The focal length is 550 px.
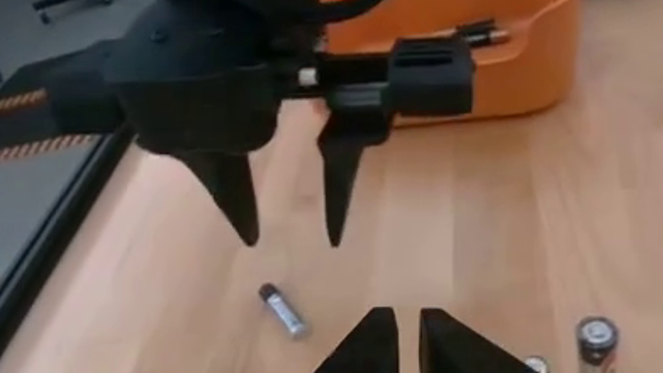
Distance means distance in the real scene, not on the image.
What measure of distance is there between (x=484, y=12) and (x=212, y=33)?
0.296 meters

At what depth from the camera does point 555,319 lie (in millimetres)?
250

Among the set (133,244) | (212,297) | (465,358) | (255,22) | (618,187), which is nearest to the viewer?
(465,358)

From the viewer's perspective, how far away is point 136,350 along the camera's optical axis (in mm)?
330

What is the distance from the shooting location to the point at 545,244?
11.14 inches

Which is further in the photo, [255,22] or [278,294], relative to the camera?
[278,294]

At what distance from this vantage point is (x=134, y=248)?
0.404 m

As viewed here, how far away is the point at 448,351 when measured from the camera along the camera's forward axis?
0.082 metres

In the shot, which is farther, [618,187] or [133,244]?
[133,244]

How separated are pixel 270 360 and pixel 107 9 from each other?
396.2 cm

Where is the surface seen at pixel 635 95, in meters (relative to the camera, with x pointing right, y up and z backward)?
(0.193, 0.058, -0.342)

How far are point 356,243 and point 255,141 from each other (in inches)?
6.15

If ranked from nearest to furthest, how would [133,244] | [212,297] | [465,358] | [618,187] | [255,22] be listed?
[465,358]
[255,22]
[618,187]
[212,297]
[133,244]

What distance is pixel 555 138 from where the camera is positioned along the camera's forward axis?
33.9 cm

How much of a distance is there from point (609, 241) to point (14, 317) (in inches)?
15.07

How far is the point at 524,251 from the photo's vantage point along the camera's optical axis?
11.22 inches

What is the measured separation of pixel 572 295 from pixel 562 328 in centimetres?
1.9

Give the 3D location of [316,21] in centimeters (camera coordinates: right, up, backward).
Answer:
(-0.6, 6.6, -22.7)

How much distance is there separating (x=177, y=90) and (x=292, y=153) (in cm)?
24.4

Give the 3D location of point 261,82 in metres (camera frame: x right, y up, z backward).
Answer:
(-0.021, 0.032, -0.176)

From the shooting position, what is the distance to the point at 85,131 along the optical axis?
10.00 inches

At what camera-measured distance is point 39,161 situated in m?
2.530

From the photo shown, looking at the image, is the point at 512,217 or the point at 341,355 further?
the point at 512,217
